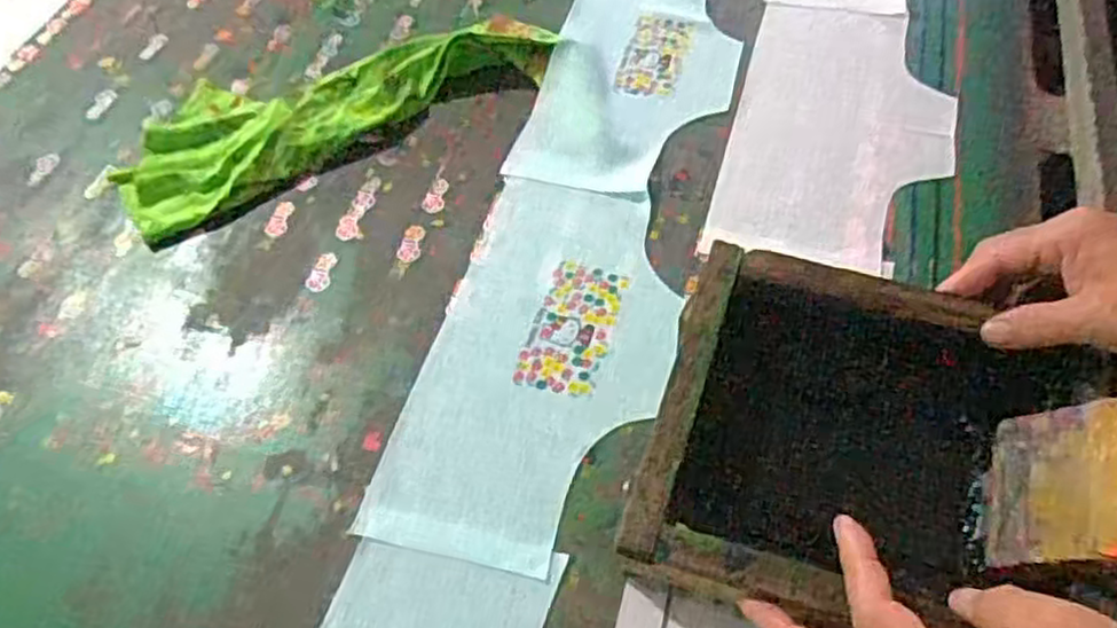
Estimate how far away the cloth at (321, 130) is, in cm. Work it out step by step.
Edges: (128, 218), (557, 34)
Actual size ≈ 36.9 cm
Size in the image = √((557 − 128)² + (218 − 34)²) = 467 px
Focal length ≈ 820 px
Distance from the camera = focal length × actual size / size in the image = 820 × 36.9 / 467 = 64.8 cm
